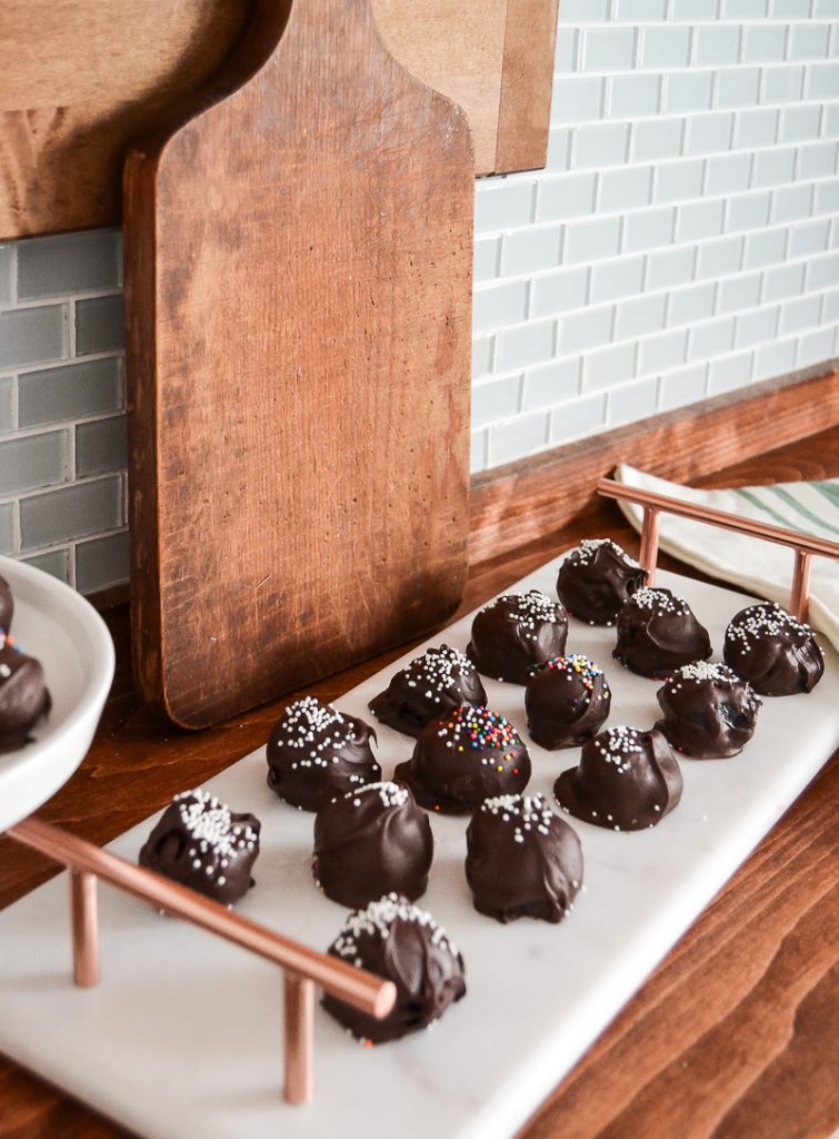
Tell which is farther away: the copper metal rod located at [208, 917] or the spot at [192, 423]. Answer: The spot at [192, 423].
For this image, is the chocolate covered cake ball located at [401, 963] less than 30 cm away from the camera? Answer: No.
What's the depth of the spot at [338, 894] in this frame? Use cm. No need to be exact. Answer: 68 cm.
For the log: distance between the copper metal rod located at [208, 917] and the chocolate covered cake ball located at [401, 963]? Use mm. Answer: 66 mm.
